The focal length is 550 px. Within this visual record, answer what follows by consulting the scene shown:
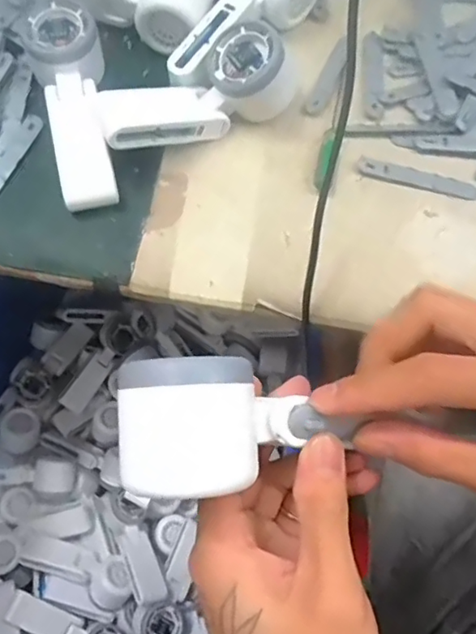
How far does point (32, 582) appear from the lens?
2.520 feet

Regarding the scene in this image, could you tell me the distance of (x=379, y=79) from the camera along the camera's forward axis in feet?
1.530

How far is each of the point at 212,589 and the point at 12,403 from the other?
0.668m

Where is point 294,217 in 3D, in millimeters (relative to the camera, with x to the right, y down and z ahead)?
(42, -75, 417)

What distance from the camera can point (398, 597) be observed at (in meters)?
0.505

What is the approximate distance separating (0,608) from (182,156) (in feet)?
2.124

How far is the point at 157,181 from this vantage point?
16.56 inches

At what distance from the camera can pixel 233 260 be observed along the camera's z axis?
405 mm

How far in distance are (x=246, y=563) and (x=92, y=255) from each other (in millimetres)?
250

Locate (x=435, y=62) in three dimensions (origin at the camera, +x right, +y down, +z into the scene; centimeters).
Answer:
(16.4, -21.3, 46.5)

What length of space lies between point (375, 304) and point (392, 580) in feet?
0.895

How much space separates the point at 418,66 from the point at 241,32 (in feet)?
0.525

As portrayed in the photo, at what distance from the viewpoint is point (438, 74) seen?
1.495 feet

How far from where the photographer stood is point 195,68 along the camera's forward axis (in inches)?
16.54

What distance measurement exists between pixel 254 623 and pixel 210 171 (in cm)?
31.2

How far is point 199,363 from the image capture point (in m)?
0.221

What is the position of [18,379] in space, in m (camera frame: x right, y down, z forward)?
(-0.323, 0.092, 0.802)

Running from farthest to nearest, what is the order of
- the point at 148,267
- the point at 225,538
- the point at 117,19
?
the point at 117,19
the point at 148,267
the point at 225,538

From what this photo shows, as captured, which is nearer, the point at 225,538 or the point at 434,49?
the point at 225,538

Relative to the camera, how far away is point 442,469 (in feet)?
0.798

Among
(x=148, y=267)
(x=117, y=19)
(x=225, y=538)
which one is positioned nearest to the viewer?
(x=225, y=538)

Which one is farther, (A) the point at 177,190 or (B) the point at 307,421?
(A) the point at 177,190
